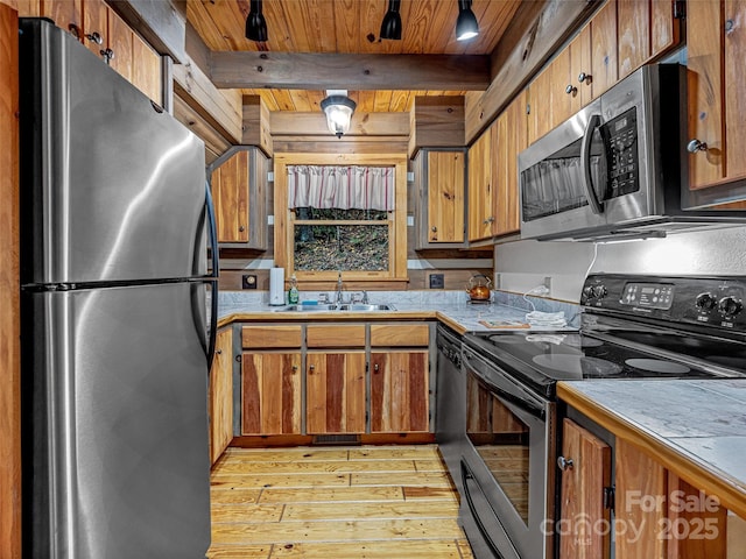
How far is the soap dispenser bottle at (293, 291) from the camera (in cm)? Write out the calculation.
Edge pixels: (293, 274), (293, 305)
Actual size ≈ 23.8 cm
Apparent size = 305 - 274 = 31 px
Focal length ≈ 430 px
Depth = focal length * actual size / apparent size = 430 * 23.8 / 31 = 330.1 cm
